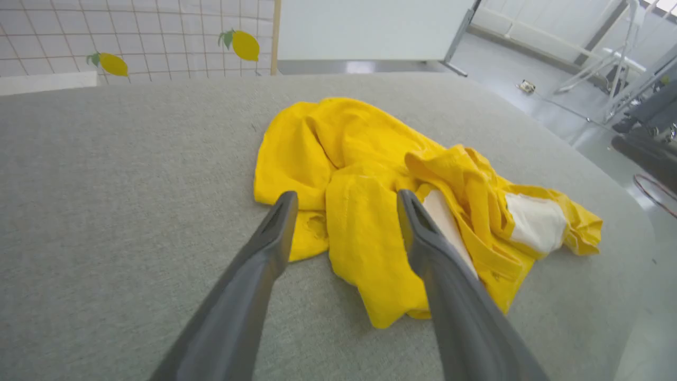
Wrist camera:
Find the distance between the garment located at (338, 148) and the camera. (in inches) Maybe 9.0 in.
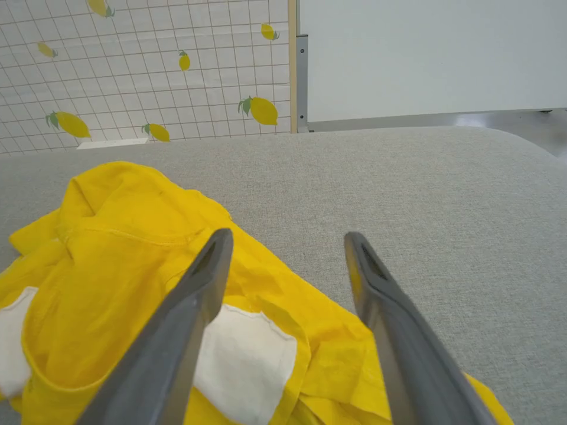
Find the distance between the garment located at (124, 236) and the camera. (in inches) Maybe 6.9 in.
